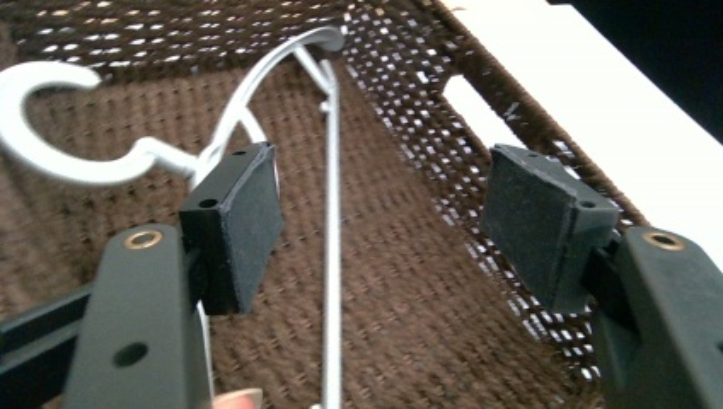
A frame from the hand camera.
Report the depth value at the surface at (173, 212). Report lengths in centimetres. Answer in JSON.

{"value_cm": 24}

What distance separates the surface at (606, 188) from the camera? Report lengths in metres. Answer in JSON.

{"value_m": 0.21}

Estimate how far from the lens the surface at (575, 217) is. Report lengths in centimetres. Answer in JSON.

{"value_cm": 8}

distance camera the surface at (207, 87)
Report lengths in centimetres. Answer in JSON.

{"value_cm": 30}

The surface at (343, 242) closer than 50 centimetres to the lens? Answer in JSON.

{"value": true}

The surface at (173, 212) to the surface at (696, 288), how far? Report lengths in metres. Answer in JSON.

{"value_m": 0.25}

